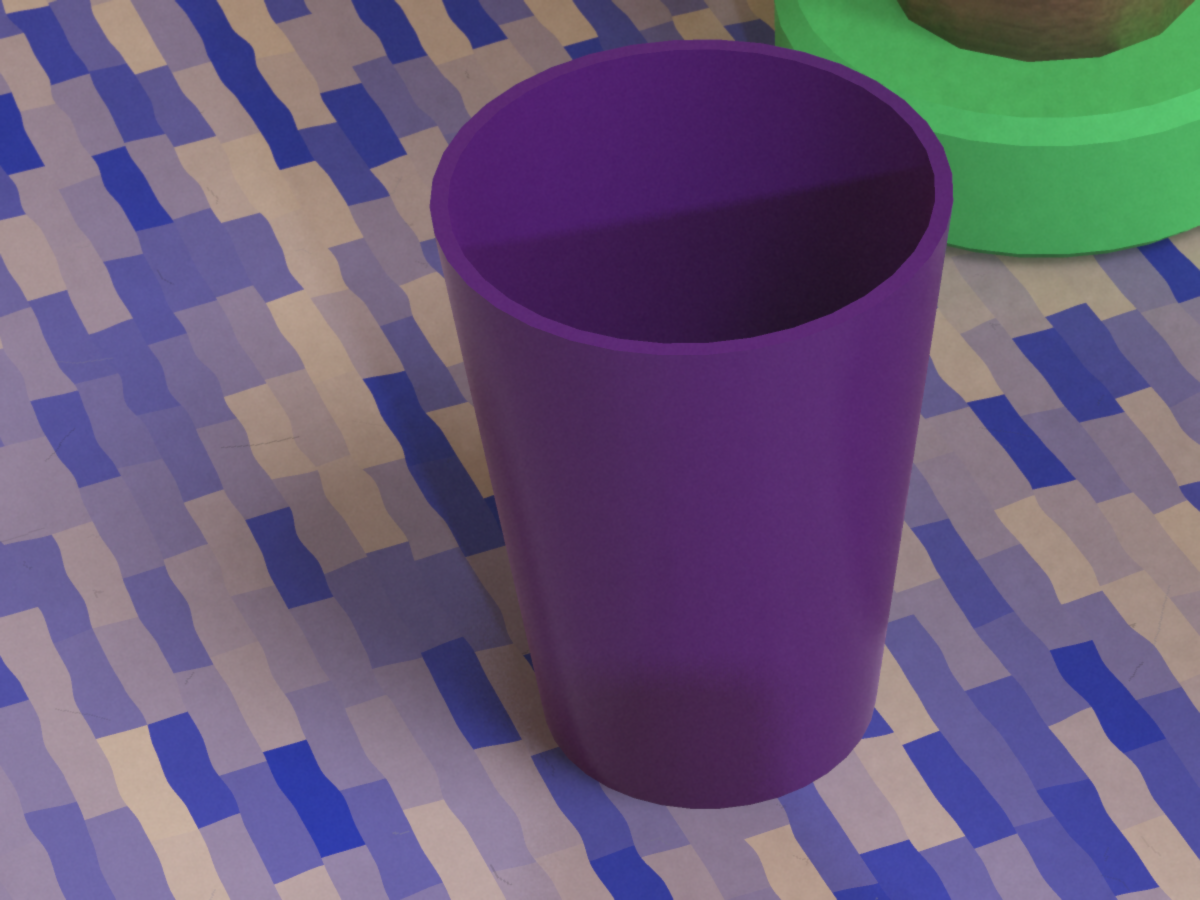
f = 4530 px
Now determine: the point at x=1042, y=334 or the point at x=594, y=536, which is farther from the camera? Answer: the point at x=1042, y=334
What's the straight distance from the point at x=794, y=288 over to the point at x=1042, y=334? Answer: 4.3 inches
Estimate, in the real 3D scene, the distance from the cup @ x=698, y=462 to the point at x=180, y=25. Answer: 11.6 inches
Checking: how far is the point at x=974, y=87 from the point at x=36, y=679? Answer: 8.8 inches
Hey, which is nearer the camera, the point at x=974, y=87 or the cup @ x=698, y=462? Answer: the cup @ x=698, y=462
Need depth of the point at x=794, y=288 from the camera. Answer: 31.6 inches
